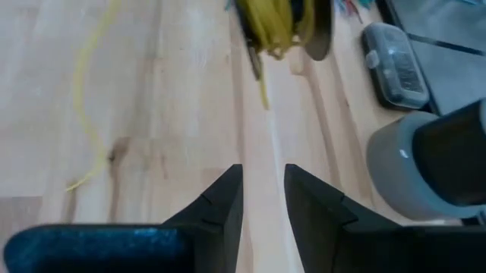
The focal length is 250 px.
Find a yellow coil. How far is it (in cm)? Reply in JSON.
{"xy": [269, 12], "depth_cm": 8.5}
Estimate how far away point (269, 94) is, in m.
0.314
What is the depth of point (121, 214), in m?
0.214
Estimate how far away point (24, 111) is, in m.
0.222
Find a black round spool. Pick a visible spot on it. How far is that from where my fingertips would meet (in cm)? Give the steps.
Where the fingertips would meet: pixel (266, 176), depth ≈ 10.9 cm
Black round spool: pixel (449, 139), depth ≈ 25.1 cm
Ahead = object depth - fingertip depth = 25.1 - 10.9 = 14.2 cm
Right of the fingertips ≈ 20.3 cm
Down from the fingertips ≈ -1.3 cm
Straight-line distance = √(ahead² + right² + down²) = √(14.2² + 20.3² + (-1.3)²) = 24.8 cm
